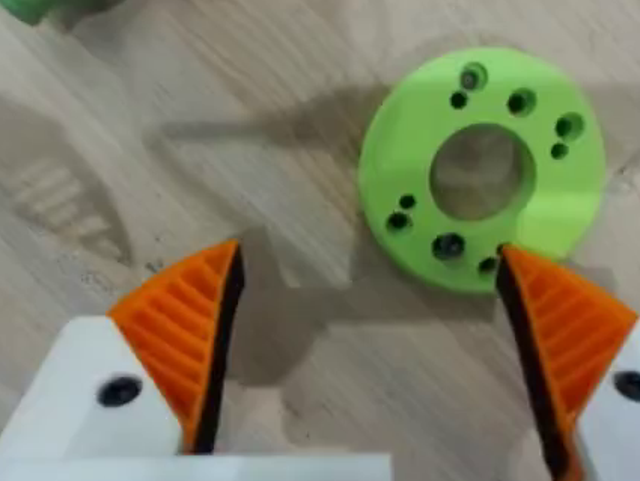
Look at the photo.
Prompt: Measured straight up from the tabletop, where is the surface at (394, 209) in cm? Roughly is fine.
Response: Around 2 centimeters

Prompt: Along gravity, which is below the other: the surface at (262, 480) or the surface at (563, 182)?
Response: The surface at (563, 182)

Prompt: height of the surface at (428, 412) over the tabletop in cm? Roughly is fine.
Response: Around 0 centimeters

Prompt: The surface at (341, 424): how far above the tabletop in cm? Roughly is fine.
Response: Around 0 centimeters

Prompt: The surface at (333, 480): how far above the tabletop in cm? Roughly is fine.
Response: Around 14 centimeters

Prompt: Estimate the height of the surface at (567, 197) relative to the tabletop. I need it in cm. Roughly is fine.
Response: Around 2 centimeters

